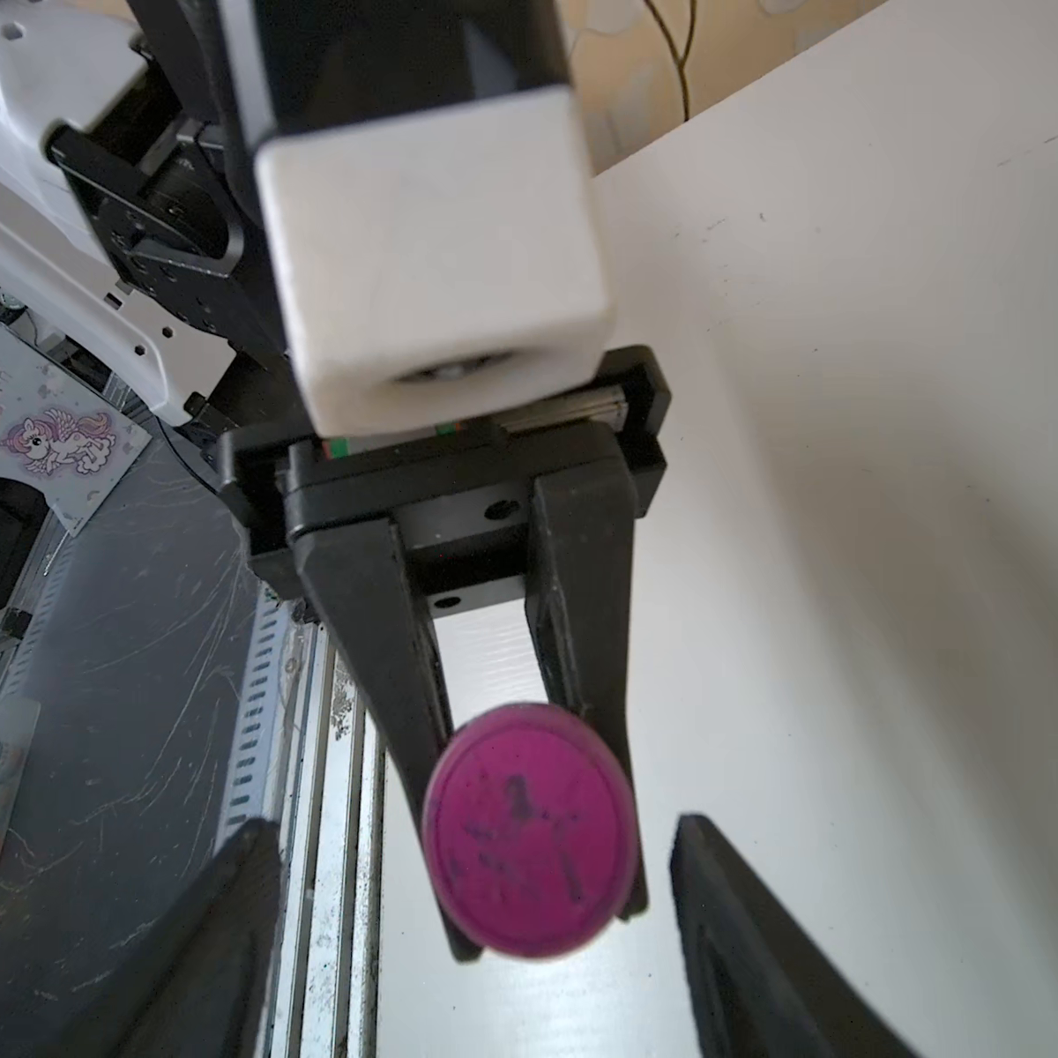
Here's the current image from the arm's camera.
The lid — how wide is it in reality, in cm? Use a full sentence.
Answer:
The estimated width of the lid is 3.4 centimeters.
